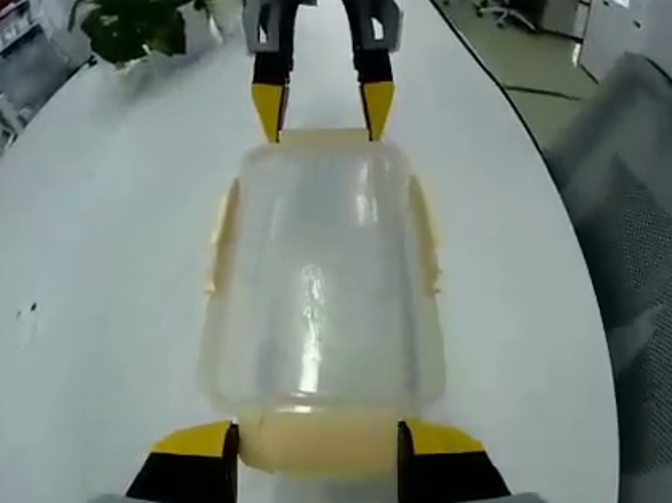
When the spot at pixel (544, 189) and the spot at pixel (145, 345) are compared by distance to the camera, the closer is the spot at pixel (145, 345).
The vector from the spot at pixel (145, 345) to the spot at pixel (544, 189) has a length of 40.7 centimetres.
The distance from the camera to the spot at pixel (124, 146) is 43.9 centimetres.
